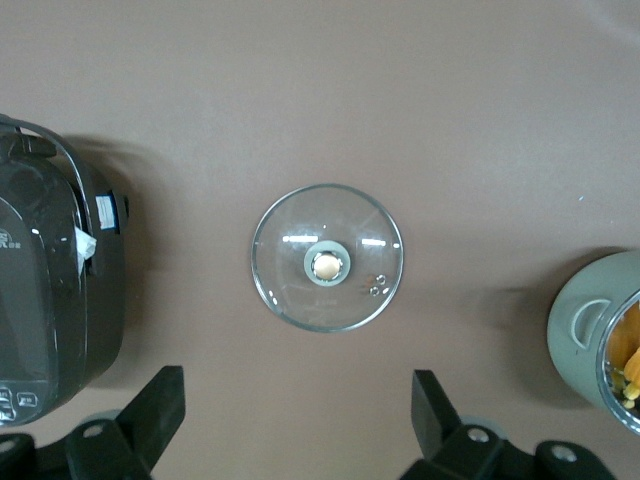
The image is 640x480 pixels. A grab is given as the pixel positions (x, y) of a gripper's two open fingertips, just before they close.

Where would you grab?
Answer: [[298, 260], [356, 264]]

